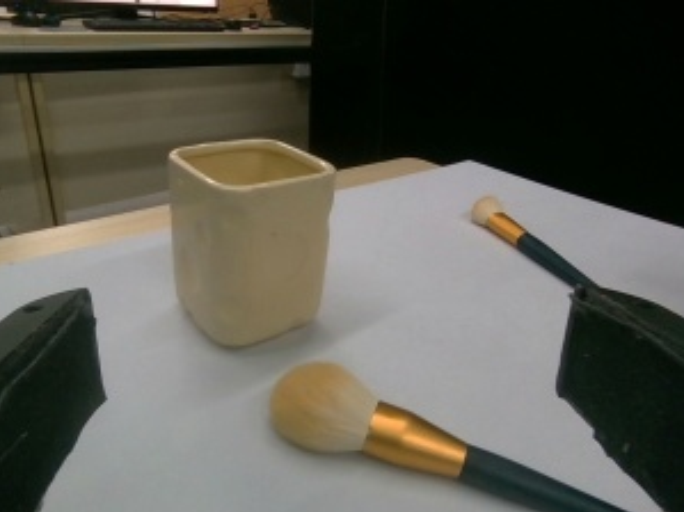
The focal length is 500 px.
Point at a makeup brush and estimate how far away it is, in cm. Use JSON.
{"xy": [330, 417], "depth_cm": 23.3}
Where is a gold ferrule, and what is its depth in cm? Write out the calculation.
Location: (406, 442)
Endpoints: (368, 425), (463, 461)
Size in the image = √((463 - 368)² + (461 - 425)²) = 102 px
Actual size ≈ 4.5 cm
Depth = focal length × actual size / size in the image = 500 × 4.5 / 102 = 22.1 cm
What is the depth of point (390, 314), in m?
0.357
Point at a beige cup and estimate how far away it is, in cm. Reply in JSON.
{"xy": [229, 268], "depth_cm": 27.6}
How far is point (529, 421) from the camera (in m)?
0.271
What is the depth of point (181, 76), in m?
1.530
